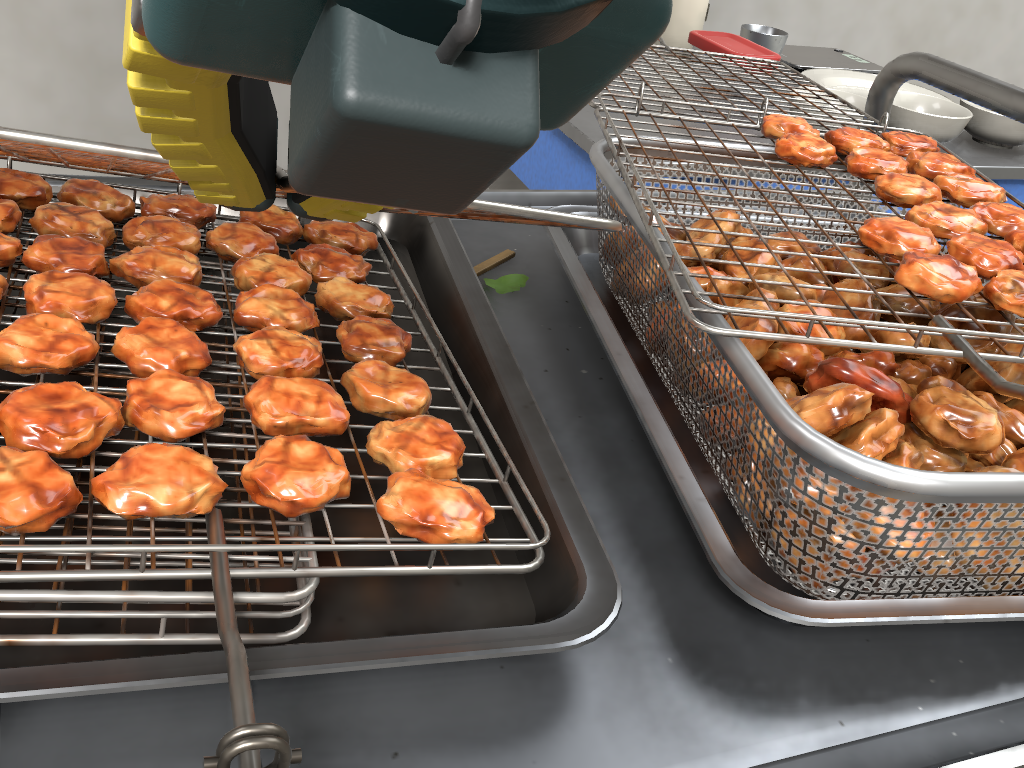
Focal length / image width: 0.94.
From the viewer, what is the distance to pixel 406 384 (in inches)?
17.12

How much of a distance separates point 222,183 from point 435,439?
0.598 ft

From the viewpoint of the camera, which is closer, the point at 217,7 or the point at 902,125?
the point at 217,7

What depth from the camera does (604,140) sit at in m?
0.624

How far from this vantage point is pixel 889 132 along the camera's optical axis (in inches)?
26.77

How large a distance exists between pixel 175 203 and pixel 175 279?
94mm

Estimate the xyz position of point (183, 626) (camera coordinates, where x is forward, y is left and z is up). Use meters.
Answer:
(0.348, 0.118, -0.087)

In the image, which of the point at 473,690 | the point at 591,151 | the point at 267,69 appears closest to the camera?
the point at 267,69

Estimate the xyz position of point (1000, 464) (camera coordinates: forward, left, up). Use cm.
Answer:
(47.5, -23.9, -3.9)

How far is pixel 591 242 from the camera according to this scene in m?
0.687

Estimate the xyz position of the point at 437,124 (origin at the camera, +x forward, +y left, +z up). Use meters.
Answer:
(0.139, 0.011, 0.037)

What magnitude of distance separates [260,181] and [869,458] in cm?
22.5

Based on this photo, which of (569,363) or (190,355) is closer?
(190,355)

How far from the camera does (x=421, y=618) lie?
0.367m

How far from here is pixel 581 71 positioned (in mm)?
165

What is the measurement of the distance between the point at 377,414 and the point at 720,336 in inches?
5.99

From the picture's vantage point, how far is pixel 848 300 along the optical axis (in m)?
0.542

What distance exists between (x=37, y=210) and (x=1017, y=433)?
0.506 meters

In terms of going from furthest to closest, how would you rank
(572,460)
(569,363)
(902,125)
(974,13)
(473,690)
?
1. (974,13)
2. (902,125)
3. (569,363)
4. (572,460)
5. (473,690)

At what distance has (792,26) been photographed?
6.890 feet

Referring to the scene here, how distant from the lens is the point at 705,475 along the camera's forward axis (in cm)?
47.3

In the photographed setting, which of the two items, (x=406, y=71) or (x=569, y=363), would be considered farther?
(x=569, y=363)

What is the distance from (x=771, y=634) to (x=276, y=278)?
0.296 m
